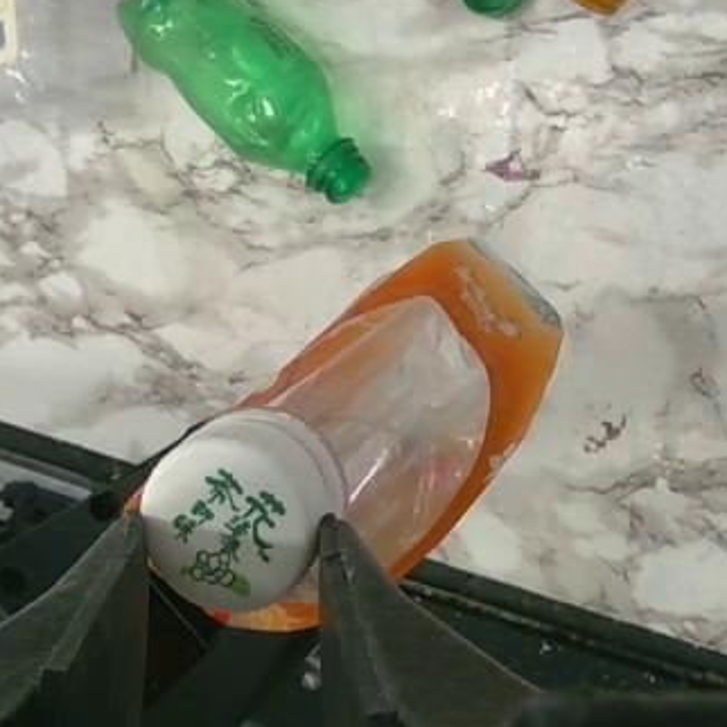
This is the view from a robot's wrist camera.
<question>In which lateral direction, left or right, does the green bottle sit relative to the gripper?
A. right B. left</question>
<answer>B. left</answer>
<question>Please estimate how far the green bottle lies ahead of the gripper tips along its pointing axis.
A. 33.3 cm B. 20.7 cm</question>
<answer>A. 33.3 cm</answer>
